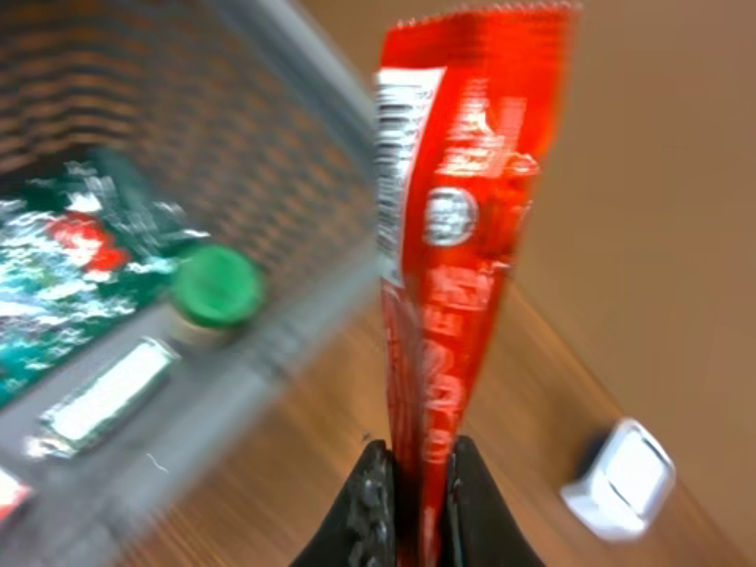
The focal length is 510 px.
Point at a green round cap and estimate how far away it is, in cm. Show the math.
Position in the image: (218, 290)
Endpoints: (186, 257), (246, 317)
Apparent span = sqrt((246 - 186)^2 + (317 - 257)^2) = 85 px
Real span: about 6.8 cm
Distance = focal length * real span / apparent span = 510 * 6.8 / 85 = 40.8 cm
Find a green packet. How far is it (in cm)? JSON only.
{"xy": [55, 260], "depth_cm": 41.2}
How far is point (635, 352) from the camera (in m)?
0.715
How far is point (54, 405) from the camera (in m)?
0.382
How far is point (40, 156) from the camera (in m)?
0.428
